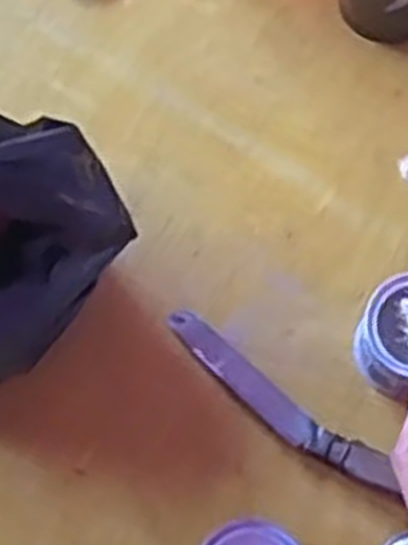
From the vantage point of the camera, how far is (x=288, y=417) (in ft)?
1.858

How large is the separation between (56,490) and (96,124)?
223 millimetres

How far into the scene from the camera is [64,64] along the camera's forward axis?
64.3 centimetres

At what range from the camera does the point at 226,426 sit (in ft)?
1.867

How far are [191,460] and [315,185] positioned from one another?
7.08 inches

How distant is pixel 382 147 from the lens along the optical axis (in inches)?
24.24

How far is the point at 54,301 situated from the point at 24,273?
20 millimetres

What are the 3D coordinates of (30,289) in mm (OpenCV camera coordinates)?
(-76, 7, 449)

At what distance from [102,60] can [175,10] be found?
0.195 ft

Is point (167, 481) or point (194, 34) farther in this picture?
point (194, 34)

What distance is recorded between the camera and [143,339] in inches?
22.96

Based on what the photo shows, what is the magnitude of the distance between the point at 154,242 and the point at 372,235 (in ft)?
0.432

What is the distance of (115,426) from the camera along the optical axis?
572mm

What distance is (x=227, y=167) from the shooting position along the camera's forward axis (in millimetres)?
615

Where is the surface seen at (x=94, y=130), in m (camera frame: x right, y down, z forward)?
(-0.069, -0.090, 0.633)

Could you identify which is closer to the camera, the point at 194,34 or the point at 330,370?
the point at 330,370

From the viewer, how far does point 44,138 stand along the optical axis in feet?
1.440

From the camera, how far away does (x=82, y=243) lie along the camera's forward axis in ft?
1.476

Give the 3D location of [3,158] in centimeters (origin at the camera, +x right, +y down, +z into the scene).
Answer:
(-8.1, -4.7, 41.1)

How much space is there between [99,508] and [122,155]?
0.210 metres
